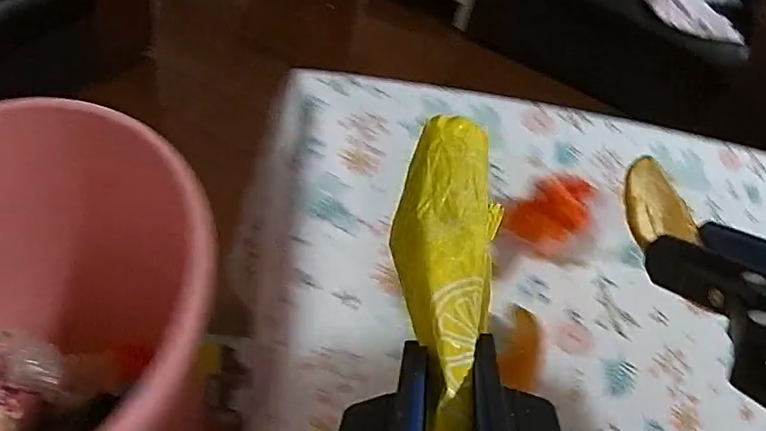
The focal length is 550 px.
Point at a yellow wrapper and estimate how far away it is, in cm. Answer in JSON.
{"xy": [447, 219], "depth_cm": 13.3}
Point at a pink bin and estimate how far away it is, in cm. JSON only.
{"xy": [42, 215], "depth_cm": 27.3}
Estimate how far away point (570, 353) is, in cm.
26.2
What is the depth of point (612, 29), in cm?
133.2
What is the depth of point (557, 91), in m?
1.476
